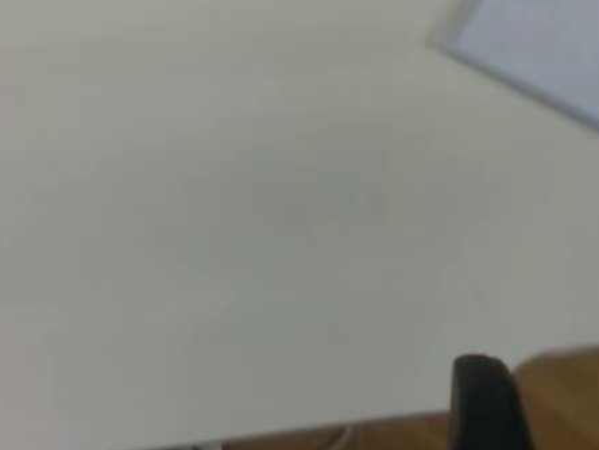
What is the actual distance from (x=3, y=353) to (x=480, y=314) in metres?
0.269

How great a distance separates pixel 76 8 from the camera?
539 mm

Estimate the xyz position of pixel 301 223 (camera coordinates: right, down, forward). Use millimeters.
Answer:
(1, -1, 487)

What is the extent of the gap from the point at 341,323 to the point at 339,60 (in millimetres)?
167

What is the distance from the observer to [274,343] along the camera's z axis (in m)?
0.467

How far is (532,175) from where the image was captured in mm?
486

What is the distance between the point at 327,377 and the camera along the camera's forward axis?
459 mm

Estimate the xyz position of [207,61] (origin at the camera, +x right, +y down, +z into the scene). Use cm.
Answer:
(-5.8, -10.2, 52.2)

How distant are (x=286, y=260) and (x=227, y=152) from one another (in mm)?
77

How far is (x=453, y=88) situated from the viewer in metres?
0.506

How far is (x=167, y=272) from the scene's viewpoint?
48.4cm

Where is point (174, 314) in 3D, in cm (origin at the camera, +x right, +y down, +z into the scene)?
(-7.1, 5.1, 47.6)

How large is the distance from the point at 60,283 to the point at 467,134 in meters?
0.255

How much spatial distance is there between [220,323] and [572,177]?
22.4 cm

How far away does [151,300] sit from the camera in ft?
1.573

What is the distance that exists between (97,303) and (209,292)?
64mm

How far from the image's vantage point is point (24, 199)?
1.651ft

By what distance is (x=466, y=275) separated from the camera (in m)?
0.471
